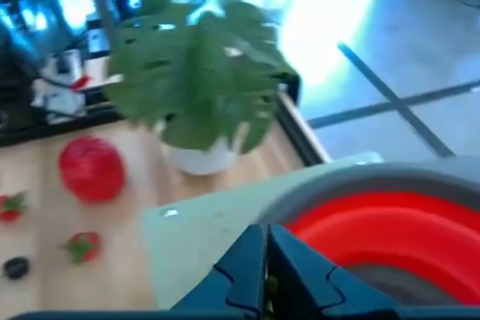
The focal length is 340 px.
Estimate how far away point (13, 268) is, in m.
0.365
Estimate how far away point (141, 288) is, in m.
0.369
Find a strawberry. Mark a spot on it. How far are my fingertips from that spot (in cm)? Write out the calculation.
Where the fingertips would meet: pixel (272, 242), depth: about 10.9 cm
Strawberry: pixel (7, 206), depth: about 40.8 cm
Forward = object depth - fingertip depth = 40.8 - 10.9 = 29.9 cm
Right of the fingertips: about -29.2 cm
Down from the fingertips: about 0.8 cm
Total distance = sqrt(forward^2 + right^2 + down^2) = sqrt(29.9^2 + (-29.2)^2 + 0.8^2) = 41.8 cm
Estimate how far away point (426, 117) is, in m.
1.807
